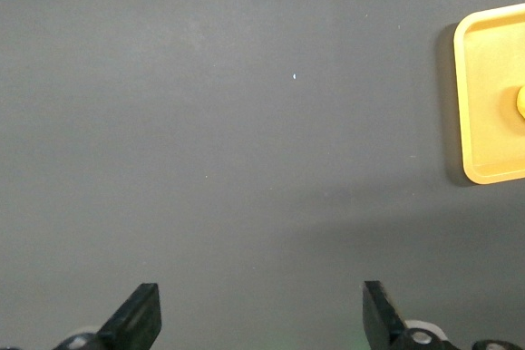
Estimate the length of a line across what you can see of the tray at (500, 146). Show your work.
True size ≈ 26.2 cm
Edges: (511, 5), (524, 177)
Size in the image = √((524 − 511)² + (177 − 5)²) = 172 px
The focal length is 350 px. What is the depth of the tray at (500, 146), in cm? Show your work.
Distance = focal length × true size / size in the image = 350 × 26.2 / 172 = 53.3 cm
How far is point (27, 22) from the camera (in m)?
0.538
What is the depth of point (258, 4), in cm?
53.4
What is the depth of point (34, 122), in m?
0.570
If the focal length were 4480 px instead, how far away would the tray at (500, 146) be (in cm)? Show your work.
Distance = focal length × true size / size in the image = 4480 × 26.2 / 172 = 682.4 cm
